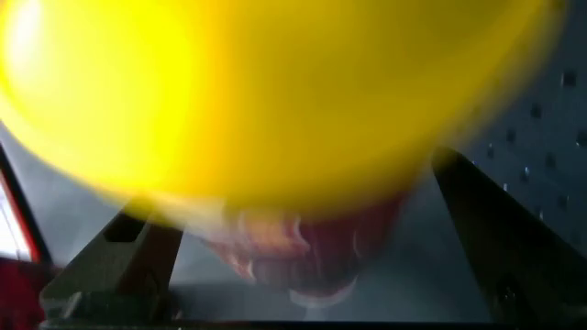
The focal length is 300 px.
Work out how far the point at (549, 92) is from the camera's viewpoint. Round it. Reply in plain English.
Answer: Its depth is about 16 cm.
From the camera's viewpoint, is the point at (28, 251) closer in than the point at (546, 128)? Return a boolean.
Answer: False
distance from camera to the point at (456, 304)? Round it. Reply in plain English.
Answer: Estimated at 20 cm.
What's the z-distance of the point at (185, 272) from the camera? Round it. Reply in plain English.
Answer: 22 cm or so.
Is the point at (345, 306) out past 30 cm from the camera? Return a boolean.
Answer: False
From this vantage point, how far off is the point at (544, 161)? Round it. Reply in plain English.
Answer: Its depth is about 19 cm.
